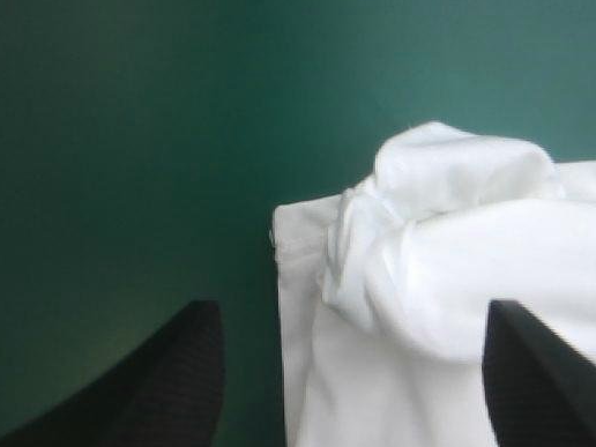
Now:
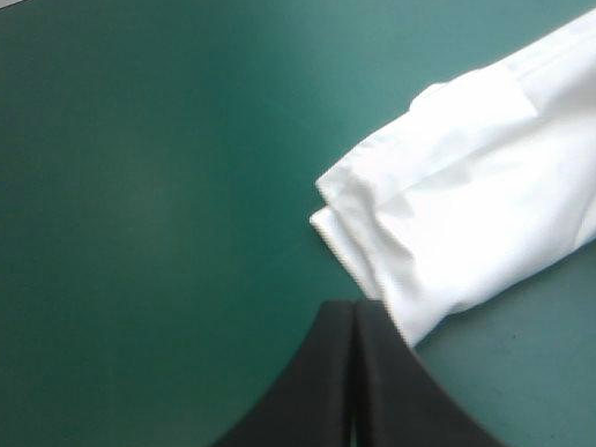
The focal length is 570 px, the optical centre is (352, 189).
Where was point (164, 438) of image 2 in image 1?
out of view
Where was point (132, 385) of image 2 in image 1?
out of view
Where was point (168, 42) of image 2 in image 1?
out of view
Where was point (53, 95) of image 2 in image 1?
out of view
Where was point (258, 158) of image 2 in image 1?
[262, 162]
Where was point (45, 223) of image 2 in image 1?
out of view
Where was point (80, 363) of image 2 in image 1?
out of view
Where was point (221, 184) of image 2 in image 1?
[182, 197]
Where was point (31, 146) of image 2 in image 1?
out of view
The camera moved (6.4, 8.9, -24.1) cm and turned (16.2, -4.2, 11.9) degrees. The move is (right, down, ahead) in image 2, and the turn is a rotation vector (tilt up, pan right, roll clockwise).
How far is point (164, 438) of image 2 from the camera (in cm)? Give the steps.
In image 1: out of view, so can't triangulate
Depth ~ 41.1 cm
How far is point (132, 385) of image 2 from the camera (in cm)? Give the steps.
In image 1: out of view, so can't triangulate
Depth ~ 42.9 cm
